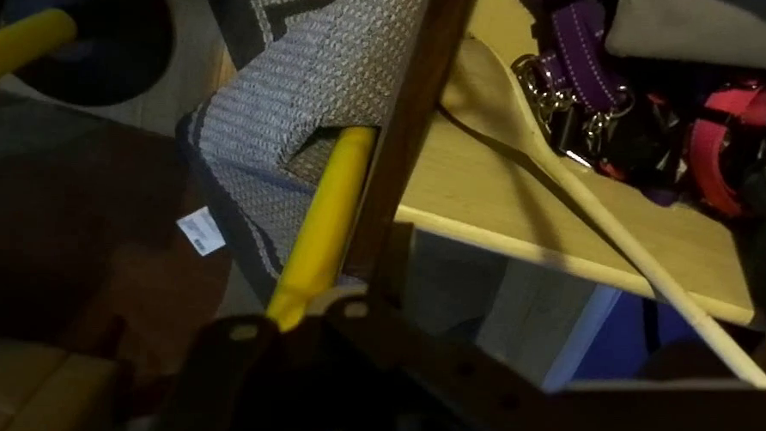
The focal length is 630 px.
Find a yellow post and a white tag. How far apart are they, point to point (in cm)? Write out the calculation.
Yellow post: pixel (22, 45), depth ≈ 102.8 cm
White tag: pixel (202, 233), depth ≈ 141.8 cm
Gap across the image ≈ 36.4 cm
Depth gap = 141.8 − 102.8 = 39.0 cm
Total distance = √(gap across the image² + depth gap²) = √(36.4² + 39.0²) = 53.3 cm
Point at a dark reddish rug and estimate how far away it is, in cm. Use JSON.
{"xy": [61, 199], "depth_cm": 139.5}
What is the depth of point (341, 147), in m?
1.027
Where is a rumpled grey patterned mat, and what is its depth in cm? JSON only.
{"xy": [325, 45], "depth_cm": 108.3}
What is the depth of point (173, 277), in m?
1.492
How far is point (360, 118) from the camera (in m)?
1.075
